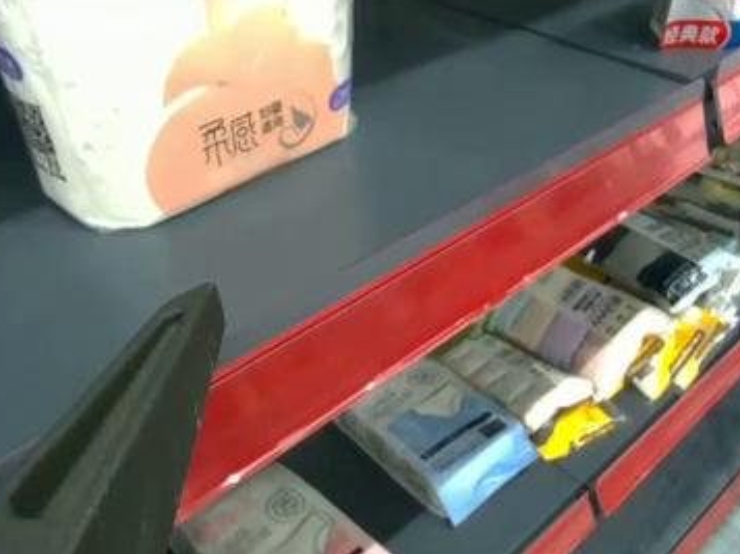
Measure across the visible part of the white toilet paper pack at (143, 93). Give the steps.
True size ≈ 15.1 cm
Edges: (9, 93), (349, 93)
Size in pixels = 349 - 9 = 340 px
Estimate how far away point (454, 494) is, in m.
0.67
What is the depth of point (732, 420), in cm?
125.9
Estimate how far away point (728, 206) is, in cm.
101.2
